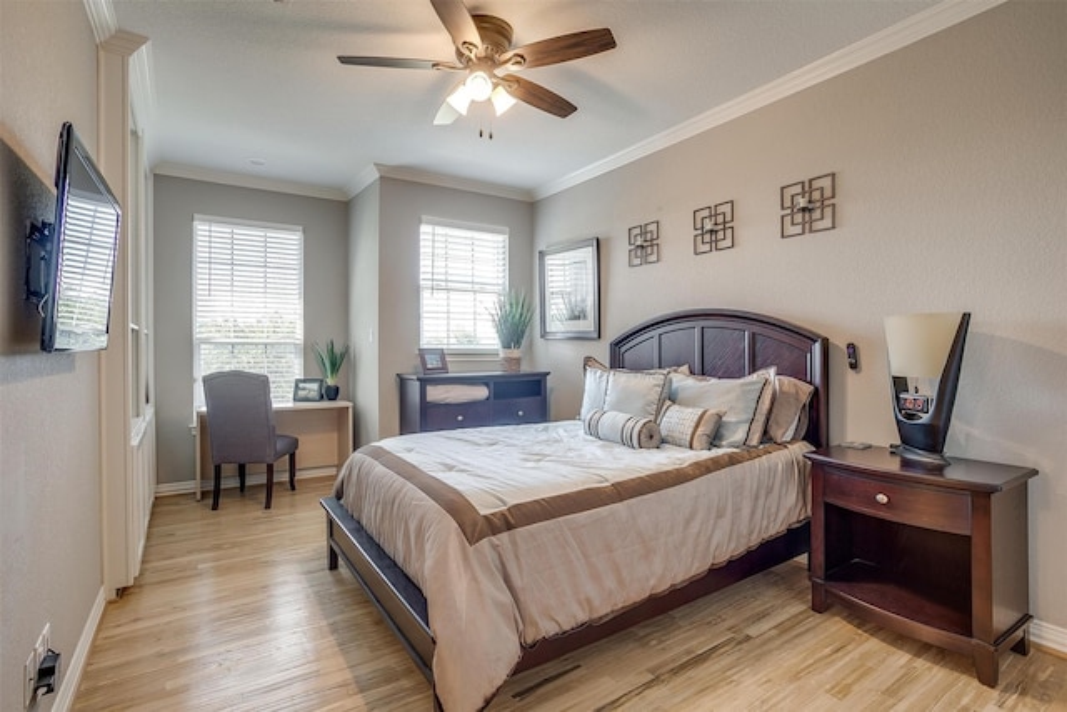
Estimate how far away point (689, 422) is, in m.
2.76
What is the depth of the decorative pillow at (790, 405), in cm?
283.8
